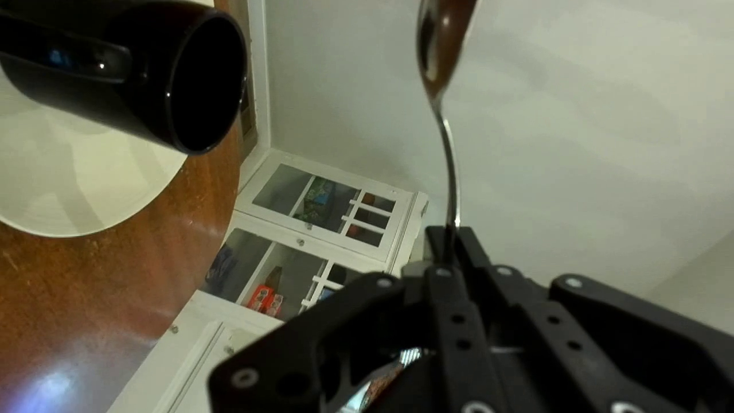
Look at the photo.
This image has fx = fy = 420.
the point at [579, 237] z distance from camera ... 7.5 feet
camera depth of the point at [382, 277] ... 0.4 feet
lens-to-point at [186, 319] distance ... 6.0 feet
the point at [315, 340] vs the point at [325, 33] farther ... The point at [325, 33]
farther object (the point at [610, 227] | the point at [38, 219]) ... The point at [610, 227]
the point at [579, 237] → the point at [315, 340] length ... 8.1 feet
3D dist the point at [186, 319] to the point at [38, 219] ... 5.8 feet
